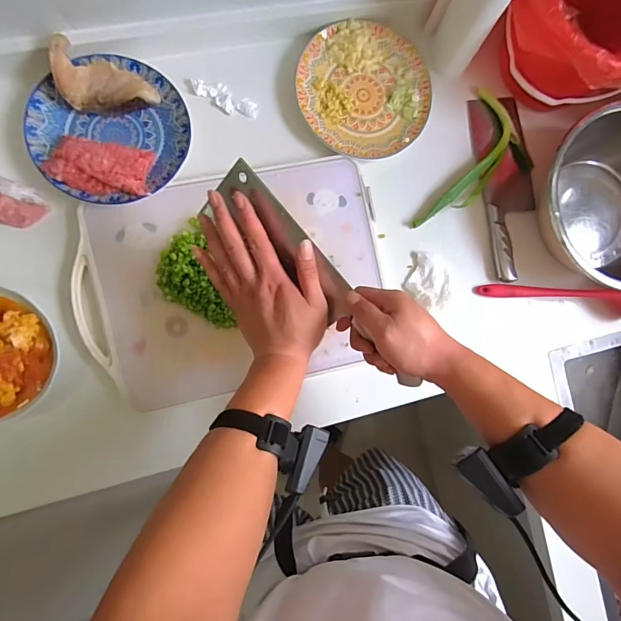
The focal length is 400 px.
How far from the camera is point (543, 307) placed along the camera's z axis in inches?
25.54

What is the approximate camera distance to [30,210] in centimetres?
61.0

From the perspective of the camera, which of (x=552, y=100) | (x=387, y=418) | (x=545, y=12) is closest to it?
(x=545, y=12)

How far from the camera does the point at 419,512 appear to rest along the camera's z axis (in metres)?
0.557

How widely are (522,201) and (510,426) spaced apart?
0.482 meters

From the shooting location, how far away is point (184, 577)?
28.3 cm

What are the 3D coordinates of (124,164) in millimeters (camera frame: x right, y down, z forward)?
(-244, -193, 583)

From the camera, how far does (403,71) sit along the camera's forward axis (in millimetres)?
642

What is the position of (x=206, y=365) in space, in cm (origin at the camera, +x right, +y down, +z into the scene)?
(-14.8, 8.4, 60.7)

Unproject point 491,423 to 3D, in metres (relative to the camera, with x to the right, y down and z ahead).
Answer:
(0.177, 0.109, 0.364)

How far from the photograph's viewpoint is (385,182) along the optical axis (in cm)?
70.5

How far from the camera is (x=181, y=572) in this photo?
0.932ft

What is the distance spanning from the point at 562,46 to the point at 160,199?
570 millimetres

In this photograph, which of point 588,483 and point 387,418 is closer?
point 588,483

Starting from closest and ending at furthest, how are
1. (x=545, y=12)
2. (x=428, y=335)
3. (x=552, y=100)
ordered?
(x=428, y=335) < (x=545, y=12) < (x=552, y=100)

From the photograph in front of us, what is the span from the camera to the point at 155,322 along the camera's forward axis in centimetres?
59.4

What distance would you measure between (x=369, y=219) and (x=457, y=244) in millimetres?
150

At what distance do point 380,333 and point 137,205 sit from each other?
0.401 meters

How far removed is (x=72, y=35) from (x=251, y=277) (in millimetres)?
432

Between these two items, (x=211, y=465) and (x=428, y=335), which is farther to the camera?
(x=428, y=335)

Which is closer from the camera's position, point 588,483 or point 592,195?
point 588,483

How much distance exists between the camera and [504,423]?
0.353 metres

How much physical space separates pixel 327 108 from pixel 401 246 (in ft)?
0.778
